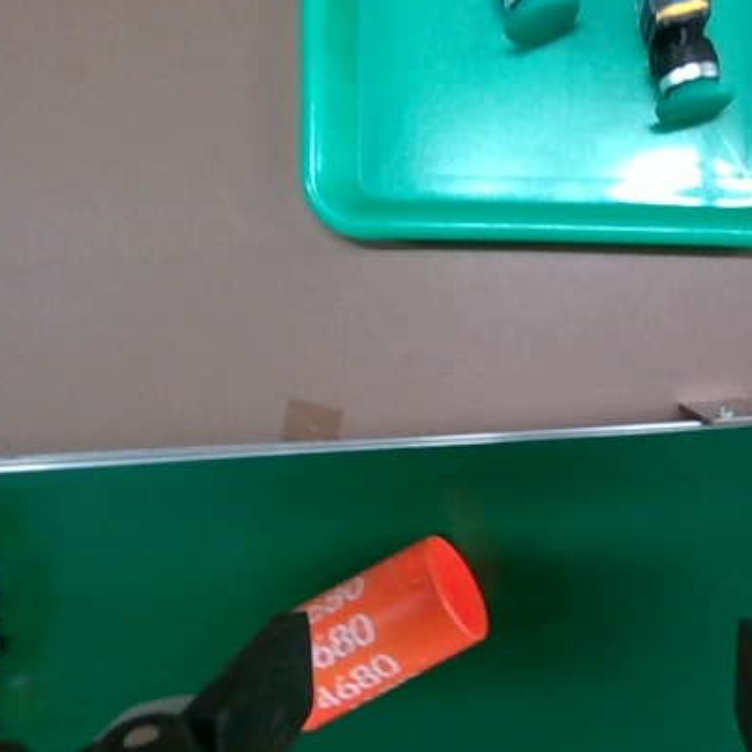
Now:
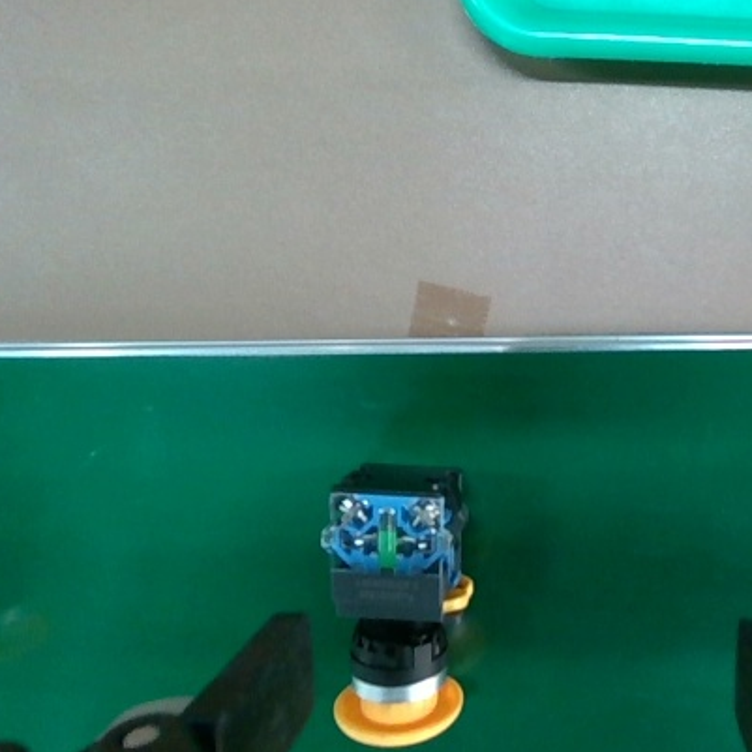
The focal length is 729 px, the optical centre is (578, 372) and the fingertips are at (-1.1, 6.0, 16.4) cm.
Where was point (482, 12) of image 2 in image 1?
[321, 210]
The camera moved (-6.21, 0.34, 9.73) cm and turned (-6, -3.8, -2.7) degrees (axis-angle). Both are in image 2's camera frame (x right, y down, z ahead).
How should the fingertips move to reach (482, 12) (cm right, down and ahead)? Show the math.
Match in image 1: (321, 210)
Lens distortion: small
Corrected for the turn = (321, 210) rotated by (6, 3.8, 2.7) degrees = (377, 121)
Parallax in y = 121 − 12 = 109 px
Pixels from centre = 121 − 372 = -251 px
Depth = (focal length × move down − pixels from centre × move ahead) ÷ parallax = (729 × 0.34 − (-251) × 9.73) ÷ 109 = (247.86 − (-2442.23)) ÷ 109 = 2690.09 ÷ 109 = 24.7 cm
Right of the camera = (x − centre x) × depth ÷ focal length = (482 − 578) × 24.7 ÷ 729 = -3.3 cm
Down from the camera = (y − centre y) × depth ÷ focal length = (12 − 372) × 24.7 ÷ 729 = -12.2 cm
Offset = (right, down, depth) − fingertips = (-3.3, -12.2, 24.7) − (-1.1, 6.0, 16.4) = (-2.2, -18.2, 8.3) cm
Would closing now pinch that exact spot? no
